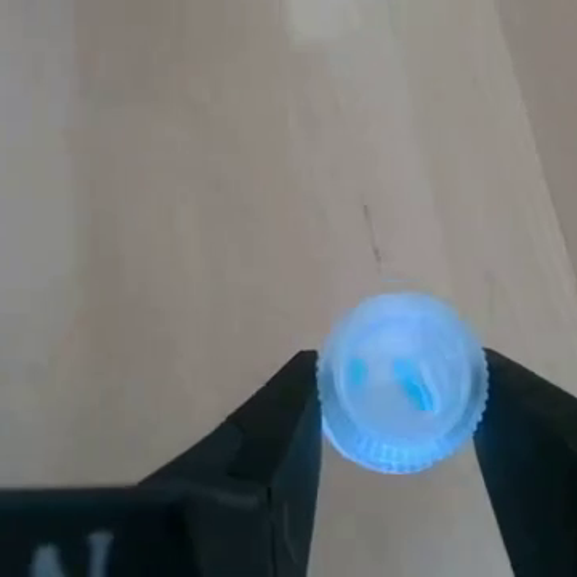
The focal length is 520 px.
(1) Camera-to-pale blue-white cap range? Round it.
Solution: 9 centimeters
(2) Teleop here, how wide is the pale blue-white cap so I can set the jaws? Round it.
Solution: 3 centimeters
